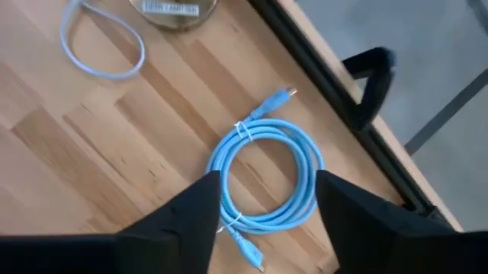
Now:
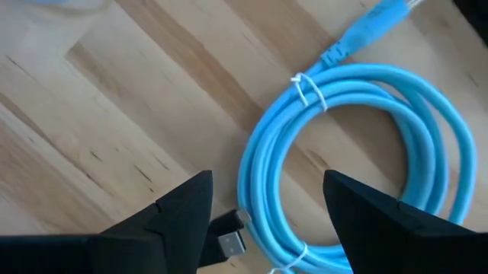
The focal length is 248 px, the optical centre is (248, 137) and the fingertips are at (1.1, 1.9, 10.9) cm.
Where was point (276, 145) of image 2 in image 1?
[226, 158]
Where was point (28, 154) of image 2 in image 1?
[84, 159]
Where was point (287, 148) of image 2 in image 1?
[231, 159]
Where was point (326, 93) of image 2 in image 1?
[252, 132]
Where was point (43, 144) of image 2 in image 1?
[94, 153]
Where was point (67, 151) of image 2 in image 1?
[107, 156]
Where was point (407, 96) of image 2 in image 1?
[294, 136]
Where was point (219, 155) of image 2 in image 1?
[195, 162]
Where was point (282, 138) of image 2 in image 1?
[229, 154]
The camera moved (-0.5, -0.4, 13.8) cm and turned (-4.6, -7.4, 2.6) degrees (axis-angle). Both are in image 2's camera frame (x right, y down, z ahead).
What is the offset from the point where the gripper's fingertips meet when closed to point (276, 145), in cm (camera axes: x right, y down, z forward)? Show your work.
In image 1: (226, 158)
Lens distortion: small, but the shift is too small to rely on once the turn is undone
Depth: about 14.8 cm
Right of the camera = (x - centre x) * depth / focal length = (276 - 248) * 14.8 / 248 = 1.7 cm
Down from the camera = (y - centre y) * depth / focal length = (145 - 137) * 14.8 / 248 = 0.5 cm
Offset = (right, down, depth) - fingertips = (1.7, 0.5, 14.8) - (1.1, 1.9, 10.9) = (0.6, -1.4, 3.9) cm
Would closing now pinch that exact spot? no
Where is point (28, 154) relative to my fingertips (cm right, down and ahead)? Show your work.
In image 1: (84, 159)
Lens distortion: small
Without the rotation = (84, 159) rotated by (4.6, 7.4, -2.6) degrees = (128, 144)
Shift in x = 128 - 28 = 100 px
Pixels from centre = 128 - 248 = -120 px
Depth = (focal length * move right - pixels from centre * move ahead) / shift = (248 * (-0.5) - (-120) * 13.8) / 100 = (-124 - (-1656)) / 100 = 1532 / 100 = 15.3 cm
Right of the camera: about -13.8 cm
Down from the camera: about 1.1 cm
Offset = (right, down, depth) - fingertips = (-13.8, 1.1, 15.3) - (1.1, 1.9, 10.9) = (-14.9, -0.8, 4.4) cm
Would closing now pinch that exact spot? no
